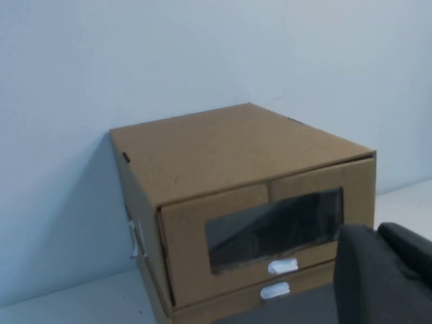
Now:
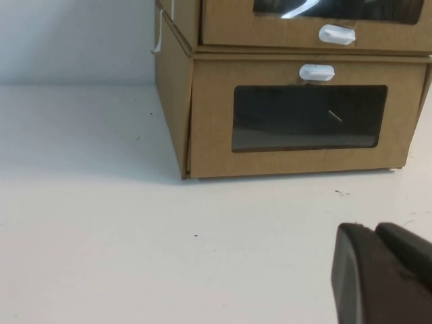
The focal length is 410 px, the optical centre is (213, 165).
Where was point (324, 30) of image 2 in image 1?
[271, 266]
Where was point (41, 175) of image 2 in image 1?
out of view
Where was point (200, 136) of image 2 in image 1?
out of view
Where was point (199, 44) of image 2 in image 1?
[173, 306]
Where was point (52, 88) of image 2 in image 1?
[46, 299]
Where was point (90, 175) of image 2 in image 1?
out of view
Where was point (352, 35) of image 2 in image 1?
[294, 262]
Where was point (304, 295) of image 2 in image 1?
out of view
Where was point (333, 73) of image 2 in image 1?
[288, 288]
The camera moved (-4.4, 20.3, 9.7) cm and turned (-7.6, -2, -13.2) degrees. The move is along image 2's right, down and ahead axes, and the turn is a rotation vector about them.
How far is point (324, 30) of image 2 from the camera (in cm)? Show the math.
In image 1: (271, 266)
Lens distortion: small
Corrected for the turn = (271, 266) rotated by (7.6, 2, 13.2) degrees = (266, 222)
Disparity in y = 222 - 30 = 192 px
Pixels from centre = 222 - 165 = 57 px
Depth = (focal length * move down - pixels from centre * move ahead) / disparity = (410 * 20.3 - 57 * 9.7) / 192 = (8323 - 552.9) / 192 = 7770.1 / 192 = 40.5 cm
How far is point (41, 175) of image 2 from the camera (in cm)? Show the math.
In image 1: out of view, so can't triangulate
Depth: about 46.2 cm
